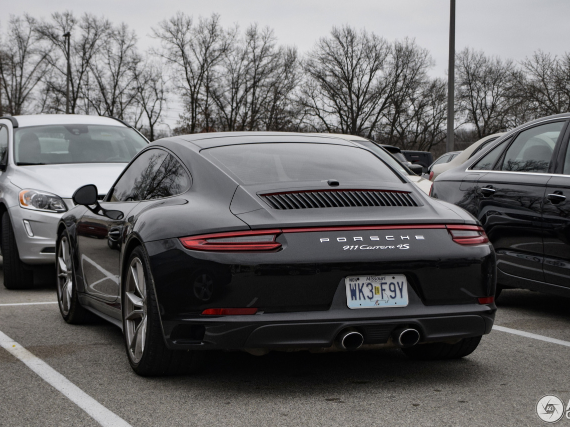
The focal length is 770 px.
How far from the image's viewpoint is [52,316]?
637 centimetres

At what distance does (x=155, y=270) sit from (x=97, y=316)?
2323 mm

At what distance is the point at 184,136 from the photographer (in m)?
5.00

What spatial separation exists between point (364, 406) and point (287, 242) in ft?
2.79

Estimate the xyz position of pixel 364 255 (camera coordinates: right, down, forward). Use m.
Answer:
(0.38, 0.20, 3.65)

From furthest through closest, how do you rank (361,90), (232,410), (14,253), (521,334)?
(361,90)
(14,253)
(521,334)
(232,410)

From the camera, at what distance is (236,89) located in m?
55.7

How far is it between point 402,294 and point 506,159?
3.13m

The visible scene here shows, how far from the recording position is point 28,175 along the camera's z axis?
8.22 meters

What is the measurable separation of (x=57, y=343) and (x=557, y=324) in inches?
145

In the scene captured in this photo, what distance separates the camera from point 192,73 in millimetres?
54975

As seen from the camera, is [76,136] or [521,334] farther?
[76,136]

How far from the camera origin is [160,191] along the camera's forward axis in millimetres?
4547

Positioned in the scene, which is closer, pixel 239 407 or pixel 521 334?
pixel 239 407

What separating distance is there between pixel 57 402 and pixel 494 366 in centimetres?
243

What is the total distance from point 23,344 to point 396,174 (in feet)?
8.96

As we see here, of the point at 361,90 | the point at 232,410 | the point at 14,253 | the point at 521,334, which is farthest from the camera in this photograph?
the point at 361,90

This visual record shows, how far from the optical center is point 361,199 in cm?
398

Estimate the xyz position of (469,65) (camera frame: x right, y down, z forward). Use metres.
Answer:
(14.68, -11.76, 61.11)

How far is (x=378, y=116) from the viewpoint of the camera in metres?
58.0

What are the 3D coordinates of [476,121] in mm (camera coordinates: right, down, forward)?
(14971, -7212, 60043)

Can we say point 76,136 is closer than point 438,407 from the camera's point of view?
No

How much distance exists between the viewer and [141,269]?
4145 mm
